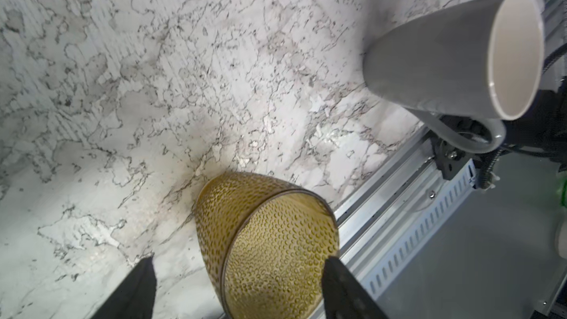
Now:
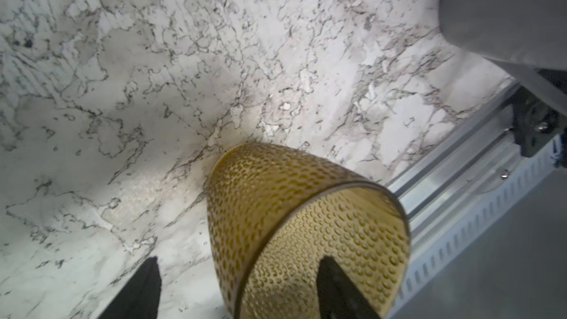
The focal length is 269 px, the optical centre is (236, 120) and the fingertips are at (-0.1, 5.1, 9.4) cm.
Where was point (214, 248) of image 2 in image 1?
[203, 255]
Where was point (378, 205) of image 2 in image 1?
[316, 208]
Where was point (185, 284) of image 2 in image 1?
[176, 296]
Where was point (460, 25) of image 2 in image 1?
[379, 81]
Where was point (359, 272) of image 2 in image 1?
[310, 263]
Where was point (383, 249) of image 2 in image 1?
[324, 242]
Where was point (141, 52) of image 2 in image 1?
[147, 107]
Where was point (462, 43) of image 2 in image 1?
[383, 94]
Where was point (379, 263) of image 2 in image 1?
[322, 253]
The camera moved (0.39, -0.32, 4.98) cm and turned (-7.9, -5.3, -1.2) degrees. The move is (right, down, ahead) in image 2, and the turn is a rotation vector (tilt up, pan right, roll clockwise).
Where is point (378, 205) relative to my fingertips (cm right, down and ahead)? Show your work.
Same point in image 1: (316, 208)
Lens distortion: small
With the camera's turn undone = (316, 208) rotated by (7.9, 5.3, 1.2) degrees = (339, 172)
Disparity in x = 339 - 378 = -39 px
Pixels from centre = 339 - 236 = 103 px
Depth = (focal length × move right - pixels from centre × move ahead) / disparity = (269 × 0.39 - 103 × 4.98) / (-39) = (104.91 - 512.94) / (-39) = -408.03 / (-39) = 10.5 cm
Right of the camera ≈ 5.5 cm
Down from the camera ≈ 3.1 cm
From the fingertips = (right, down, depth) - fingertips = (5.5, 3.1, 10.5) - (-0.1, 5.1, 9.4) = (5.6, -2.0, 1.1) cm
Between the fingers? no
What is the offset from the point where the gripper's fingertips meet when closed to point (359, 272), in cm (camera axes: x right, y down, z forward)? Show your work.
Same point in image 1: (310, 263)
Lens distortion: small
With the camera's turn undone = (310, 263) rotated by (7.9, 5.3, 1.2) degrees = (329, 223)
Disparity in y = 223 - 272 = -49 px
Pixels from centre = 223 - 120 = 103 px
Depth = (focal length × move down - pixels from centre × move ahead) / disparity = (269 × (-0.32) - 103 × 4.98) / (-49) = (-86.08 - 512.94) / (-49) = -599.02 / (-49) = 12.2 cm
Right of the camera ≈ 5.6 cm
Down from the camera ≈ 6.4 cm
From the fingertips = (right, down, depth) - fingertips = (5.6, 6.4, 12.2) - (-0.1, 5.1, 9.4) = (5.7, 1.3, 2.8) cm
Between the fingers? no
